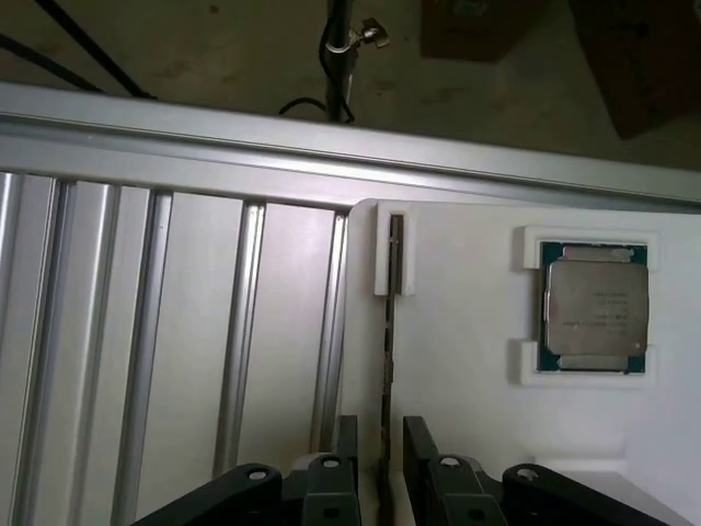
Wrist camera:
- Roughly how far is the white holder seen at (459, 429) from the processor seen at (596, 307) in the actual scene (meters)? Number only.
= 0.074
- In terms of distance from the camera, does point (333, 500) exceed the white holder seen at (459, 429)? Reply YES or NO.
= NO
- how far point (25, 29) from the slatted table seen at (164, 350)
(Unit: meters) Number only.
= 1.251
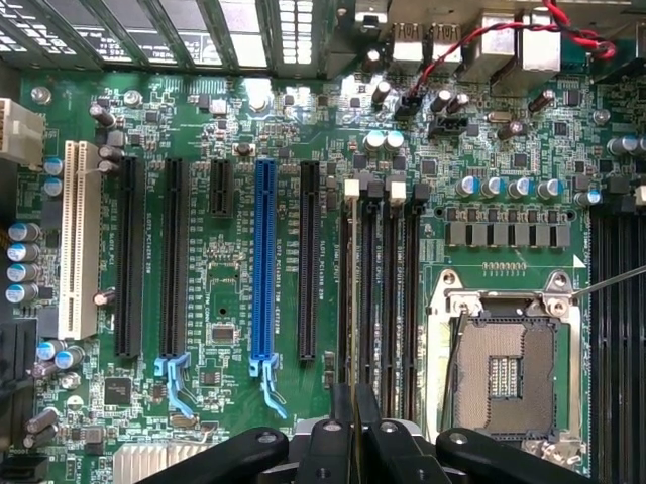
- Roughly how far is the open CPU socket seen at (503, 375) from point (455, 150) in the actual scene (meters)? Number only.
= 0.112
- how far point (282, 238) from point (227, 387)
(Unit: meters) Number only.
= 0.075
